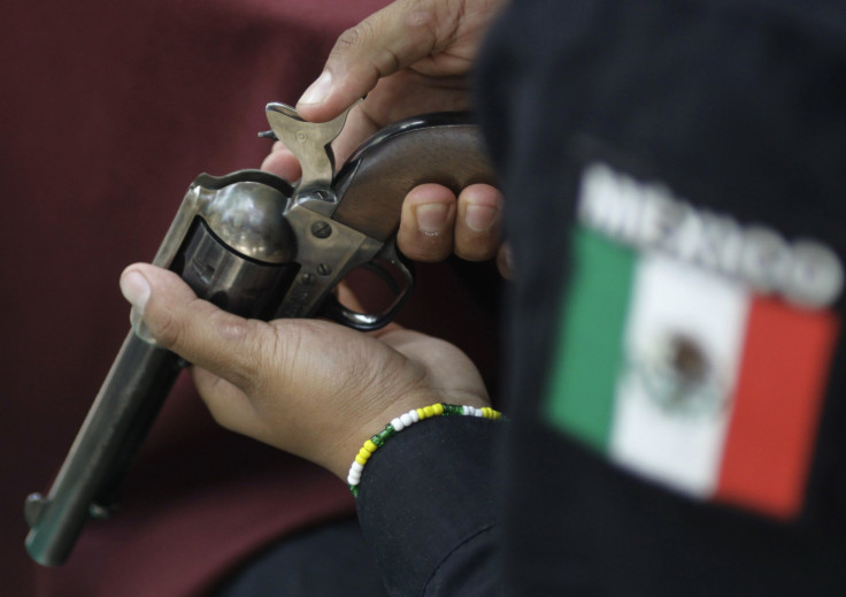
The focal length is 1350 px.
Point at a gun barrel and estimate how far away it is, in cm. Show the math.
Pixel: (100, 446)
Edge pixels: (36, 559), (160, 347)
Size in pixels = √((160 − 36)² + (559 − 347)²) = 246 px
Physical size ≈ 11.0 cm
Distance from the camera = focal length × physical size / size in pixels = 1350 × 11.0 / 246 = 60.4 cm
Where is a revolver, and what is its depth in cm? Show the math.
Pixel: (259, 278)
Edge pixels: (24, 510), (466, 113)
Size in pixels = √((466 − 24)² + (510 − 113)²) = 594 px
Physical size ≈ 24.7 cm
Distance from the camera = focal length × physical size / size in pixels = 1350 × 24.7 / 594 = 56.1 cm
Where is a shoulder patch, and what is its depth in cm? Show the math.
Pixel: (693, 346)
Edge pixels: (590, 167), (793, 515)
Size in pixels = √((793 − 590)² + (515 − 167)²) = 403 px
Physical size ≈ 9.7 cm
Distance from the camera = focal length × physical size / size in pixels = 1350 × 9.7 / 403 = 32.5 cm
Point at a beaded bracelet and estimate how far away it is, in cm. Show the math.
Pixel: (405, 423)
Edge pixels: (350, 467), (486, 406)
Size in pixels = √((486 − 350)² + (467 − 406)²) = 149 px
Physical size ≈ 5.9 cm
Distance from the camera = focal length × physical size / size in pixels = 1350 × 5.9 / 149 = 53.5 cm
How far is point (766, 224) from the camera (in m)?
0.319
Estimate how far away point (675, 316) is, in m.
0.324
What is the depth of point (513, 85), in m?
0.338
